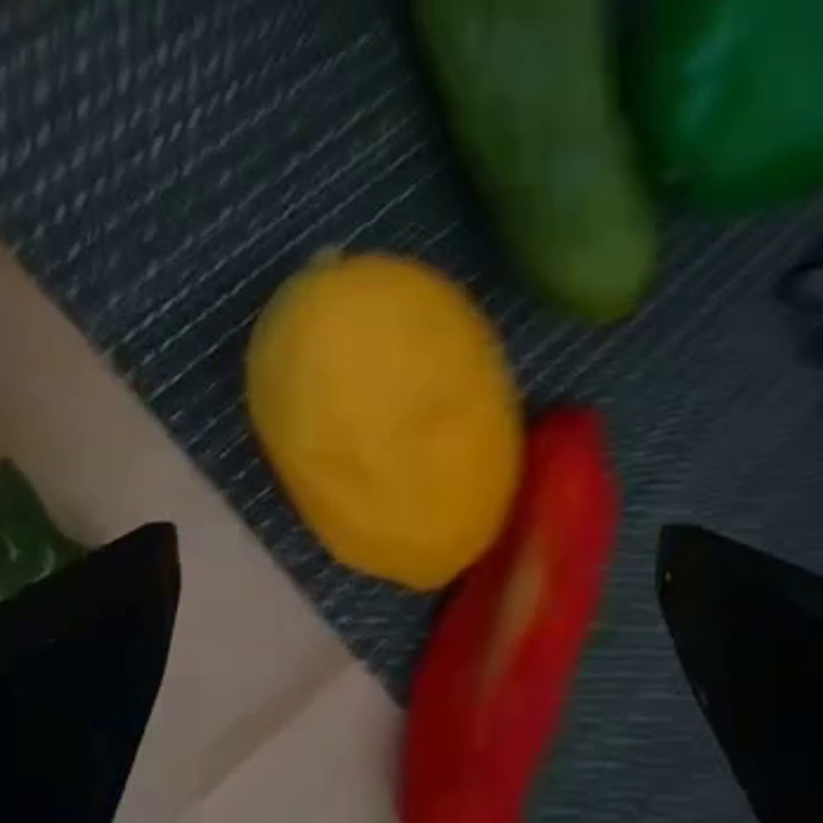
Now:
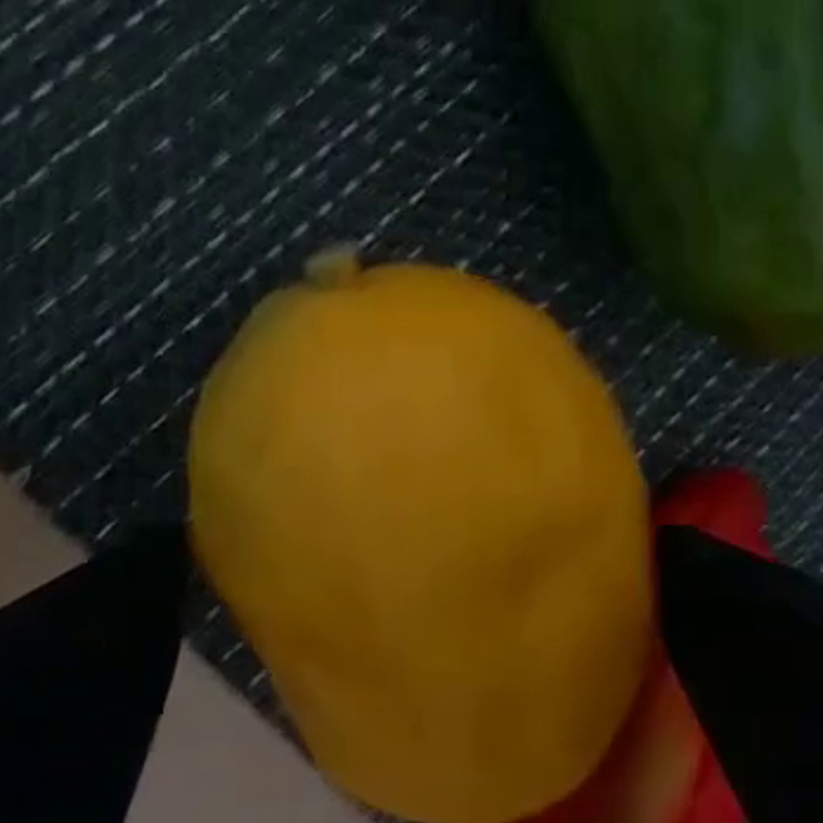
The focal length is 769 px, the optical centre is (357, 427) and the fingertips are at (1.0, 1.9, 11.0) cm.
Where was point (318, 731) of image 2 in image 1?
[318, 510]
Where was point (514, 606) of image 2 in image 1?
[426, 436]
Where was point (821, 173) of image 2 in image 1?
[608, 213]
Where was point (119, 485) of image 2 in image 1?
[185, 387]
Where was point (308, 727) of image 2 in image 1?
[311, 509]
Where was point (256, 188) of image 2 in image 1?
[278, 208]
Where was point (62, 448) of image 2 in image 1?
[154, 361]
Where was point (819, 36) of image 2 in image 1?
[610, 127]
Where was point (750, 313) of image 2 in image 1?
[572, 295]
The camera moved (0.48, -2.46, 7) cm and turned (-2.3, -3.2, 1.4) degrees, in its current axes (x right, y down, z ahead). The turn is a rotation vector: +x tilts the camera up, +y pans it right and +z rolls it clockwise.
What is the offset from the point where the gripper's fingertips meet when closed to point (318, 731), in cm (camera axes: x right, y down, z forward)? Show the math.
In image 1: (318, 510)
Lens distortion: small
Without the rotation = (318, 510) rotated by (2.3, 3.2, -1.4) degrees = (363, 479)
Shift in y = 479 − 731 = -252 px
Pixels from centre = 479 − 427 = 52 px
Depth = (focal length × move down − pixels from centre × move ahead) ÷ shift = (769 × (-2.46) − 52 × 7) ÷ (-252) = (-1891.74 − 364) ÷ (-252) = -2255.74 ÷ (-252) = 9.0 cm
Right of the camera = (x − centre x) × depth ÷ focal length = (318 − 357) × 9.0 ÷ 769 = -0.5 cm
Down from the camera = (y − centre y) × depth ÷ focal length = (731 − 427) × 9.0 ÷ 769 = 3.6 cm
From the fingertips = (right, down, depth) − fingertips = (-0.5, 3.6, 9.0) − (1.0, 1.9, 11.0) = (-1.5, 1.7, -2.0) cm
Between the fingers? yes
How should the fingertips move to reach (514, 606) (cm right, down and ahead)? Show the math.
In image 1: (426, 436)
Lens distortion: small
Without the rotation = (426, 436) rotated by (2.3, 3.2, -1.4) degrees = (469, 403)
Shift in y = 403 − 606 = -203 px
Pixels from centre = 403 − 427 = -24 px
Depth = (focal length × move down − pixels from centre × move ahead) ÷ shift = (769 × (-2.46) − (-24) × 7) ÷ (-203) = (-1891.74 − (-168)) ÷ (-203) = -1723.74 ÷ (-203) = 8.5 cm
Right of the camera = (x − centre x) × depth ÷ focal length = (514 − 357) × 8.5 ÷ 769 = 1.7 cm
Down from the camera = (y − centre y) × depth ÷ focal length = (606 − 427) × 8.5 ÷ 769 = 2.0 cm
From the fingertips = (right, down, depth) − fingertips = (1.7, 2.0, 8.5) − (1.0, 1.9, 11.0) = (0.7, 0.1, -2.5) cm
Between the fingers? yes
